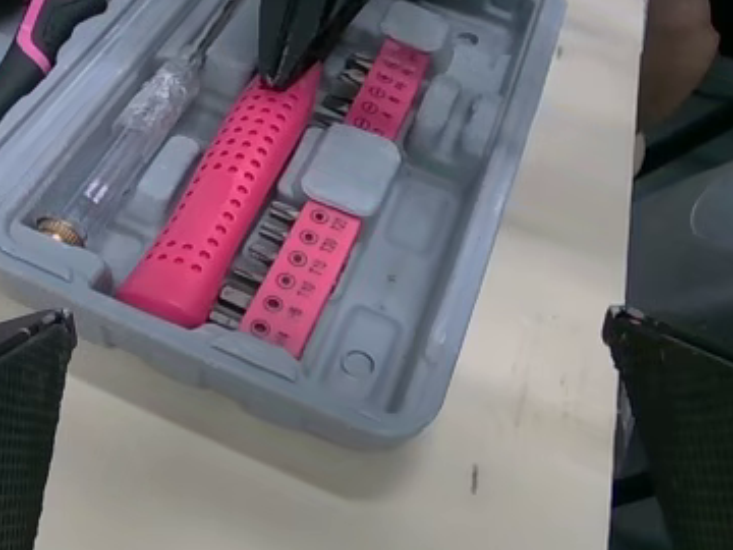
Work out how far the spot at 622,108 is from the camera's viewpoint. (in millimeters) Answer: 294 mm
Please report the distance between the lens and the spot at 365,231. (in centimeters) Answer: 22.0 cm
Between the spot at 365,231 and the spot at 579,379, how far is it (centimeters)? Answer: 7.0 cm
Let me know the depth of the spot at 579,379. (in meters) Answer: 0.222 m
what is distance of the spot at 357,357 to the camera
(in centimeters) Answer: 19.8 cm
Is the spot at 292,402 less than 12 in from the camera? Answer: yep
